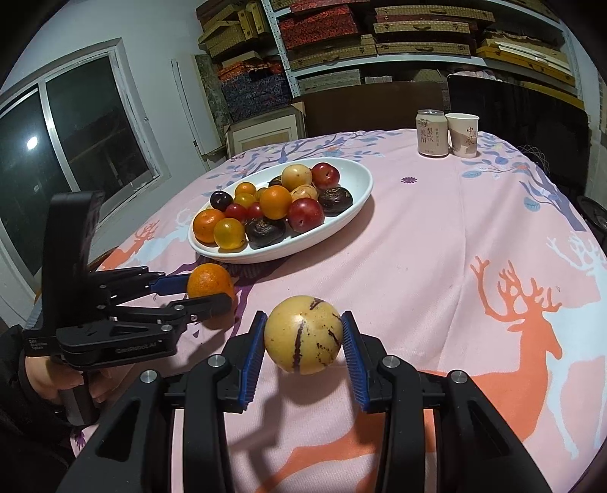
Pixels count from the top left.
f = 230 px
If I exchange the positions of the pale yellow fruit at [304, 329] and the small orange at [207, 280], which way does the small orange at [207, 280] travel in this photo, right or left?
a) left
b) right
b) right

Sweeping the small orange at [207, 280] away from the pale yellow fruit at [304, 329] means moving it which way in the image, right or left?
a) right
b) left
b) left

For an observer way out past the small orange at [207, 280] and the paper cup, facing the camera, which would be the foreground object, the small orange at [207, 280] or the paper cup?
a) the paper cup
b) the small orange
a) the paper cup

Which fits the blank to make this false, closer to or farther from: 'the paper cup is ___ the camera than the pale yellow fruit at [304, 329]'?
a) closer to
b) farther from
a) closer to

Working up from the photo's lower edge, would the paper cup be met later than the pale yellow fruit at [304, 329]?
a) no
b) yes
b) yes

